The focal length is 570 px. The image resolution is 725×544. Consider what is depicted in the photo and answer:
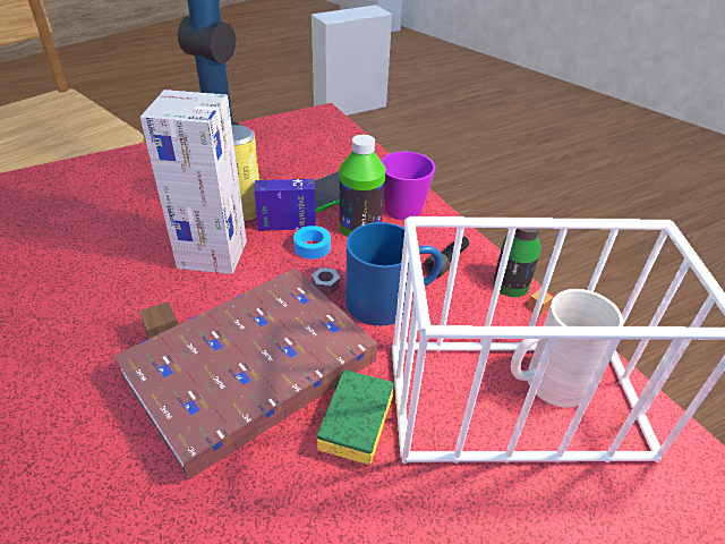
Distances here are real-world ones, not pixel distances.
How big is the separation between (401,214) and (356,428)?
0.39m

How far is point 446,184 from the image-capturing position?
7.076 feet

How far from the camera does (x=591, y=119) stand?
260.4 cm

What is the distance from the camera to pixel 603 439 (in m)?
0.59

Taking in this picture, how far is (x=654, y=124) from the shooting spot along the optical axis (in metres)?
2.59

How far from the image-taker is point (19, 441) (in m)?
0.57

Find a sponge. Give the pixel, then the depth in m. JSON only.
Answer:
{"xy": [355, 417], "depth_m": 0.568}

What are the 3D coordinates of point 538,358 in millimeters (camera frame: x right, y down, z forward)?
(188, 93, 609)

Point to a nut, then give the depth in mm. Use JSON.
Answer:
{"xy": [326, 277], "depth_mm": 752}

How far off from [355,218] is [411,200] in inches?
3.67

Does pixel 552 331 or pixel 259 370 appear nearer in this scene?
pixel 552 331

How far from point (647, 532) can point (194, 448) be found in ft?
1.39

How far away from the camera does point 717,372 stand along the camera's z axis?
0.48 m

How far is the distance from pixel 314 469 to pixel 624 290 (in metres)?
1.47

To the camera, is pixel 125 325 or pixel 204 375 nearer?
pixel 204 375

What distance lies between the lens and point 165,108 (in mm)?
635

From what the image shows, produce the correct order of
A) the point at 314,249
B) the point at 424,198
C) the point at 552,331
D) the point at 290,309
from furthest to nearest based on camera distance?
1. the point at 424,198
2. the point at 314,249
3. the point at 290,309
4. the point at 552,331

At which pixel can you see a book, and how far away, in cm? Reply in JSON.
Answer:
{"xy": [242, 367], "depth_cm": 60.5}

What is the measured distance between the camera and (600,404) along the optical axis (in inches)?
24.51

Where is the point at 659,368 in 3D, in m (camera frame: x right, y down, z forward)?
(0.247, 0.081, 0.474)

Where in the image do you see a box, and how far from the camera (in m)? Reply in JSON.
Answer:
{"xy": [196, 178], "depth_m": 0.664}
